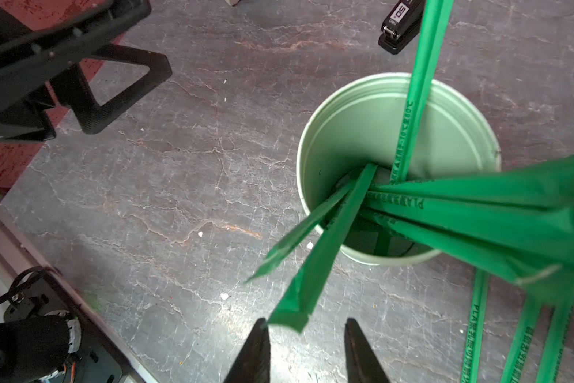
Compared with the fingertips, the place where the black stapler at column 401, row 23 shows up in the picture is higher.
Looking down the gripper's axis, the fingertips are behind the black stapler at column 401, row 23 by 11.4 inches.
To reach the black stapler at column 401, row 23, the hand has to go right.
